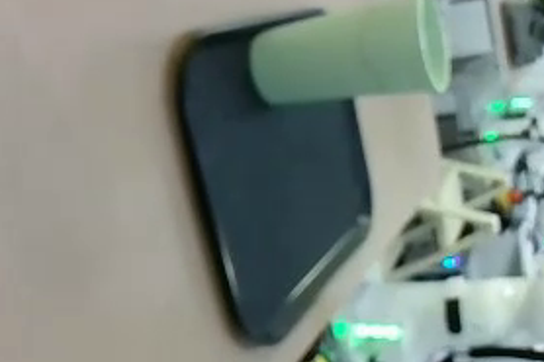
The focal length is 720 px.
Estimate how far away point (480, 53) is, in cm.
305.6
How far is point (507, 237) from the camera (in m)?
2.77
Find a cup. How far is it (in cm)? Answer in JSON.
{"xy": [388, 47], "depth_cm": 55.8}
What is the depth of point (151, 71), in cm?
49.1
